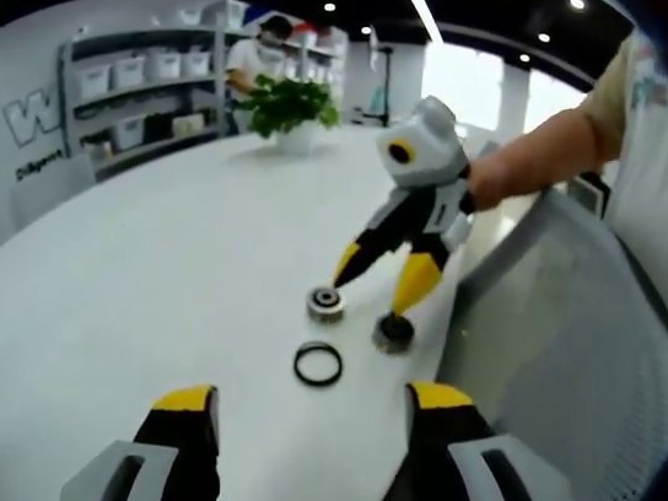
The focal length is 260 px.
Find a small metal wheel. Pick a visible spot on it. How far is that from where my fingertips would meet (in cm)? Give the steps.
Where the fingertips would meet: pixel (314, 389), depth ≈ 11.6 cm
Small metal wheel: pixel (326, 302), depth ≈ 27.0 cm
Forward = object depth - fingertip depth = 27.0 - 11.6 = 15.4 cm
Right of the fingertips ≈ 1.6 cm
Down from the fingertips ≈ -2.1 cm
Total distance = √(forward² + right² + down²) = √(15.4² + 1.6² + (-2.1)²) = 15.6 cm
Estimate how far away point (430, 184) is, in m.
0.224
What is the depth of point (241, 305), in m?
0.292
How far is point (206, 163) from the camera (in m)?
0.812
